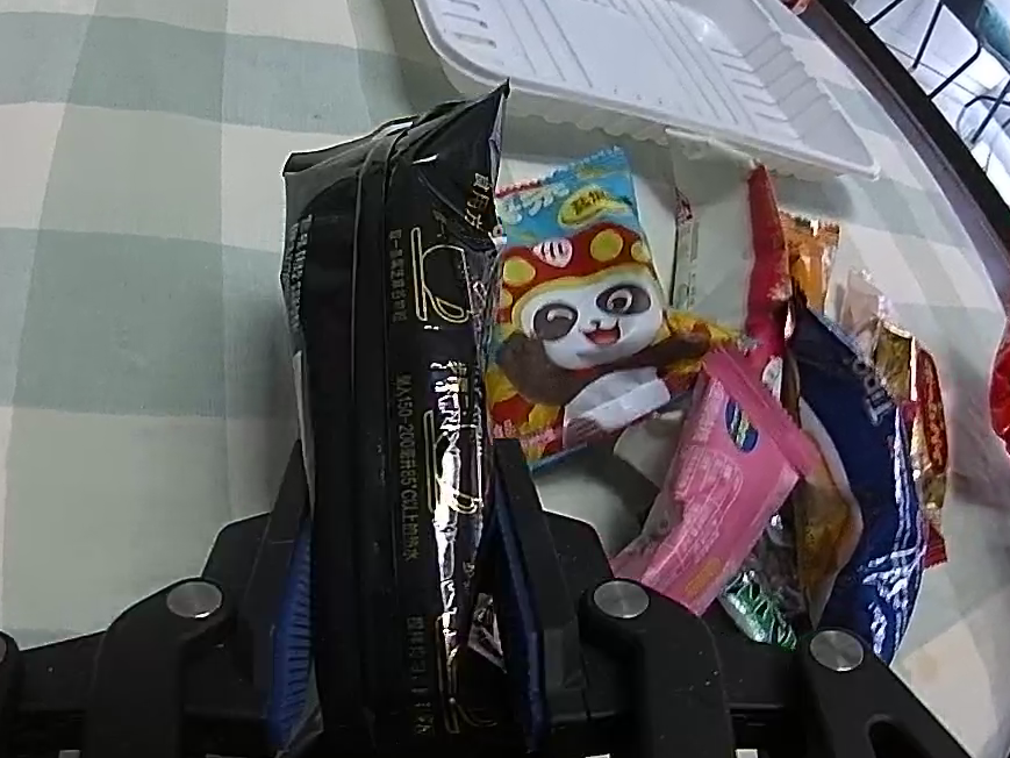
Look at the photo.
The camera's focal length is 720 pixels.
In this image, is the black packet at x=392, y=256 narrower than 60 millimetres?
Yes

